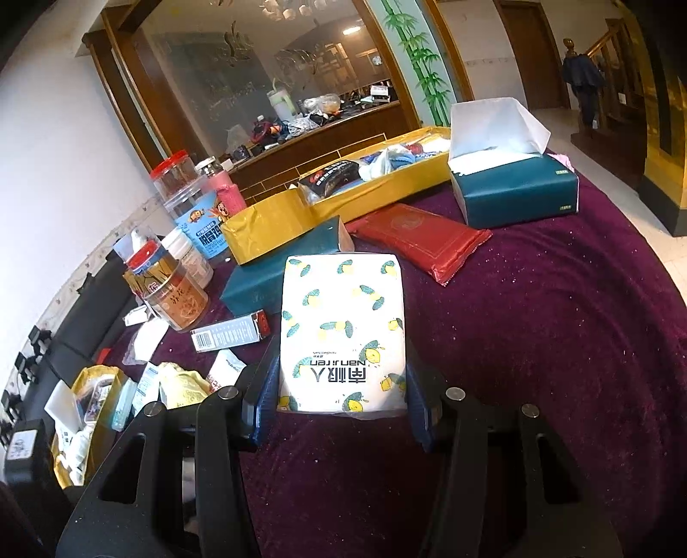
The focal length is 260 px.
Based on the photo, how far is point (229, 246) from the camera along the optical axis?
10.89 inches

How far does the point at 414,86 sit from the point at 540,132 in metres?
0.89

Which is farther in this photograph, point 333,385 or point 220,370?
point 220,370

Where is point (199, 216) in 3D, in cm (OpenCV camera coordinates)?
(-24.4, -11.0, 40.4)

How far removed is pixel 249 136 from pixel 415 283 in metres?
1.36

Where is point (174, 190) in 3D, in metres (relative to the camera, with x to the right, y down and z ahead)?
(-0.295, -0.160, 0.384)

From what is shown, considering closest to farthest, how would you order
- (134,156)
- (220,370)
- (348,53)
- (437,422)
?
1. (437,422)
2. (220,370)
3. (348,53)
4. (134,156)

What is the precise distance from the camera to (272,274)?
251mm

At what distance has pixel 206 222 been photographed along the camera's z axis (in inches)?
16.33

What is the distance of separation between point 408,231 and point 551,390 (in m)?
0.20

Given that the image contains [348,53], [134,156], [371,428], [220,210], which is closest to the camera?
[371,428]

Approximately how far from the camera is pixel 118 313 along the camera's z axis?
3.209ft

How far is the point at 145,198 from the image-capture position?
1.40 meters

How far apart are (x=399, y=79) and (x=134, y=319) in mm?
1119

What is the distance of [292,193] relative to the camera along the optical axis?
0.27m

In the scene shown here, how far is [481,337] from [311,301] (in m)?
0.14

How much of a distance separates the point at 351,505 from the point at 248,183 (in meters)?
1.26

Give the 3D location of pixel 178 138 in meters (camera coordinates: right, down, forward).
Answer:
(-0.938, -0.823, 1.160)

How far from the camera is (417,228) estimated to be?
0.27m

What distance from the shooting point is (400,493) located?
114 millimetres

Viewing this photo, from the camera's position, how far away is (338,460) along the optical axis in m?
0.14

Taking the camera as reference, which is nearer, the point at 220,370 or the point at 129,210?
the point at 220,370

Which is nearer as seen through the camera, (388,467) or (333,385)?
(333,385)
